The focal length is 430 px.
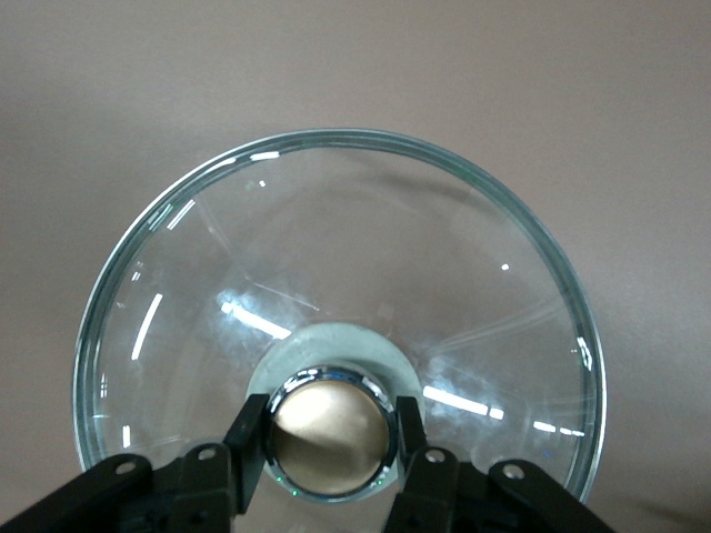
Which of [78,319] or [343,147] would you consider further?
[78,319]

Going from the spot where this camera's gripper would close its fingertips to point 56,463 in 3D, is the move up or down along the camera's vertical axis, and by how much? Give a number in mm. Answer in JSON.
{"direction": "down", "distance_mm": 74}

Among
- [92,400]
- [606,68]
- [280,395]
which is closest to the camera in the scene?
[280,395]

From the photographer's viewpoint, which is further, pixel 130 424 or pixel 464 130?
pixel 464 130

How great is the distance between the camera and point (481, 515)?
0.105m

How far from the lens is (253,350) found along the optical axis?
0.248 m

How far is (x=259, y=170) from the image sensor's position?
23.9cm

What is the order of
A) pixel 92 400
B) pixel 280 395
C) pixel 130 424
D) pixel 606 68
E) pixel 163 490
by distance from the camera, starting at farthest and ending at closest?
1. pixel 606 68
2. pixel 130 424
3. pixel 92 400
4. pixel 280 395
5. pixel 163 490

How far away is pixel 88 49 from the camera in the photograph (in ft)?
0.897

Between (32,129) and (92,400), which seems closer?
(92,400)

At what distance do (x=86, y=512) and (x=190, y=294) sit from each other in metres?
0.157

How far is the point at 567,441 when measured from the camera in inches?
8.54

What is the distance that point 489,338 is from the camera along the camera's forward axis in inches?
9.55

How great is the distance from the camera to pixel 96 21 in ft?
0.891

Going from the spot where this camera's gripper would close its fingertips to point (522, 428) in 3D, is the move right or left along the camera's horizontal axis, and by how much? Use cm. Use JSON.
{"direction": "right", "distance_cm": 9.6}

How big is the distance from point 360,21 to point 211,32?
9.4 centimetres

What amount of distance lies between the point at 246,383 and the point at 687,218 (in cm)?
28.6

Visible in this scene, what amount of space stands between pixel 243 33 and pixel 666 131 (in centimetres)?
26.8

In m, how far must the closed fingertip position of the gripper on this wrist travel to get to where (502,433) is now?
0.109

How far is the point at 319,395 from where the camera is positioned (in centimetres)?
14.2

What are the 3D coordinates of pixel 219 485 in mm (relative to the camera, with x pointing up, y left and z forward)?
(-49, 32, 98)

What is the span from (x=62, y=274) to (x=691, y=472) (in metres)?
0.438

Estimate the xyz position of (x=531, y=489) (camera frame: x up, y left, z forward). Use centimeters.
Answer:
(-5.2, -4.1, 10.1)

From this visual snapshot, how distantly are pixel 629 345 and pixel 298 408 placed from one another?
0.235 m

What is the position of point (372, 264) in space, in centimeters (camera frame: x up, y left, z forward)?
(0.4, -0.8, 26.3)

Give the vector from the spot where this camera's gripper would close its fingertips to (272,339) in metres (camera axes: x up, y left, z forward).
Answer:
(0.022, 0.040, 0.089)

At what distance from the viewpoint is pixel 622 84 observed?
0.853ft
